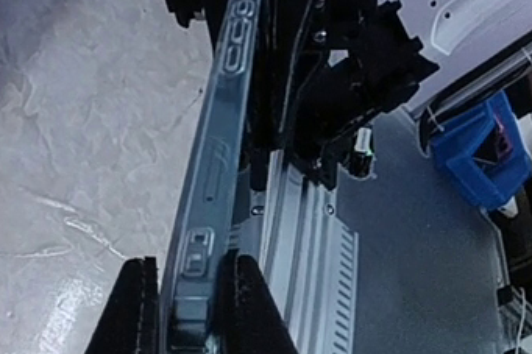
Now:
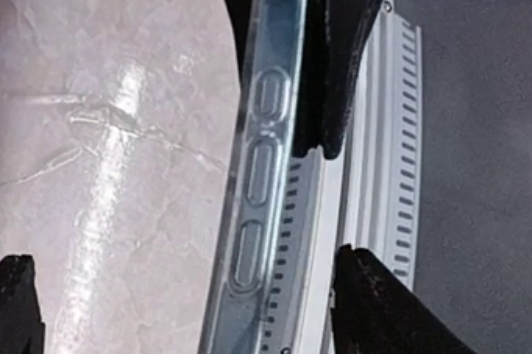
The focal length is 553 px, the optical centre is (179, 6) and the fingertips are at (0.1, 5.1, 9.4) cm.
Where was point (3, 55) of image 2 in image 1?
[24, 159]
